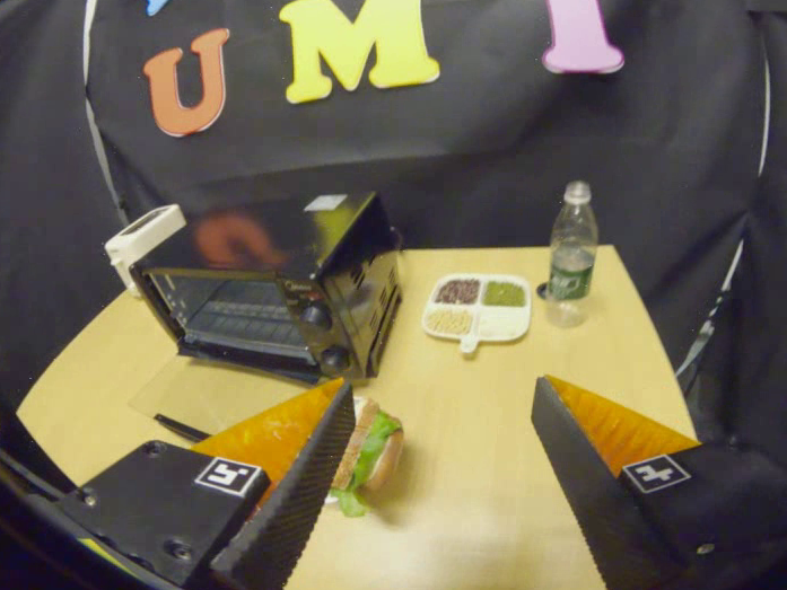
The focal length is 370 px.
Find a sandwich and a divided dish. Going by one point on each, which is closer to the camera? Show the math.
Sandwich: pixel (369, 456), depth: about 24.4 cm
Divided dish: pixel (480, 306), depth: about 55.5 cm
Compare the depths: 24.4 < 55.5
Closer: sandwich
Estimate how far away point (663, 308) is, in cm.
83.1
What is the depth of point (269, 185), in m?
0.802
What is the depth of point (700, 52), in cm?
52.3
